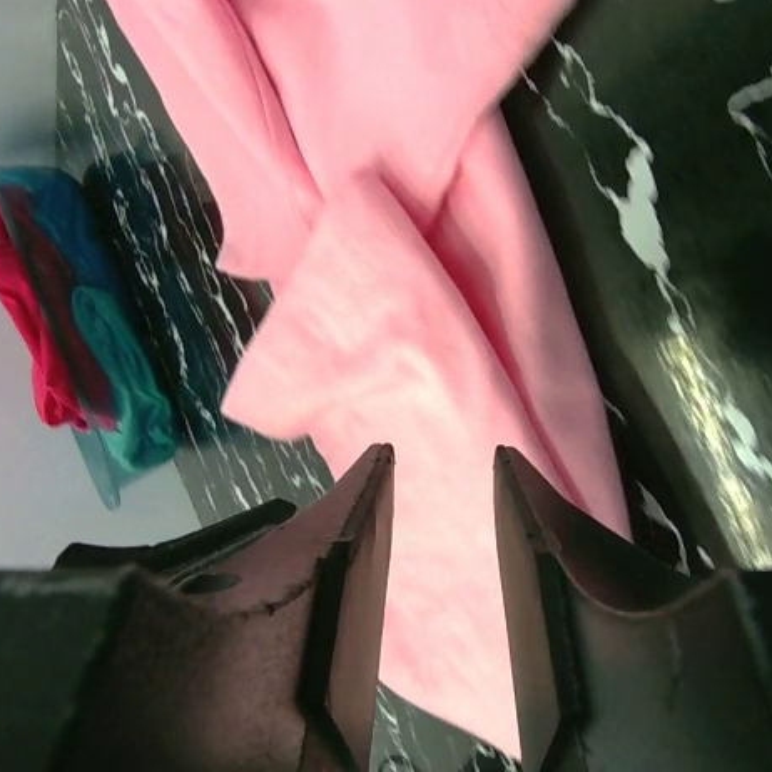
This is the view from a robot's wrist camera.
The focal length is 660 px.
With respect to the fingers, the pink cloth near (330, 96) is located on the left.
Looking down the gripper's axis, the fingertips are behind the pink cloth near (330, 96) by 5.2 inches.
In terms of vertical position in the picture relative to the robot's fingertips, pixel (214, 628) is further down.
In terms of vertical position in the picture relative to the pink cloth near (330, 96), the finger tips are further down.
